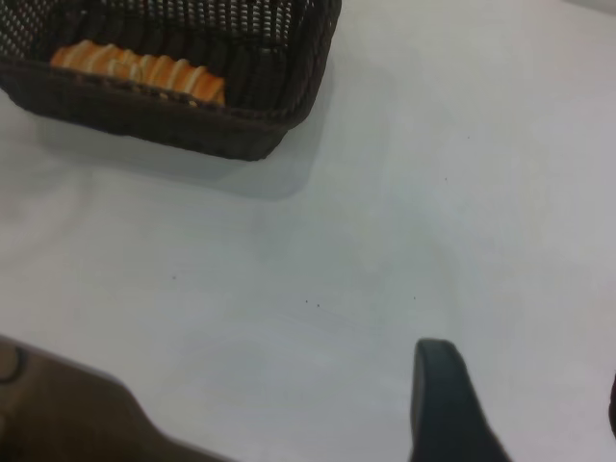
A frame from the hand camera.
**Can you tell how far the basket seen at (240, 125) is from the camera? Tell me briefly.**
The distance between the lens and the basket seen at (240, 125) is 17.1 inches.

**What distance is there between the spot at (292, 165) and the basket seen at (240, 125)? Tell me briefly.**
The estimated distance from the basket seen at (240, 125) to the spot at (292, 165) is 4.1 inches.

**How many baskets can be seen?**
One.

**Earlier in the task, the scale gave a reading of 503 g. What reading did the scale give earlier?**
503 g.

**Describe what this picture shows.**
A dark woven basket holding an orange-brown, ridged item that looks like bread sits on a white surface, with dark gripper parts at the bottom of the view.

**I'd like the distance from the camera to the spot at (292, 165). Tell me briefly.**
The spot at (292, 165) appears at a camera distance of 20.8 inches.

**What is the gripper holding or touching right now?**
Nothing that can be seen.

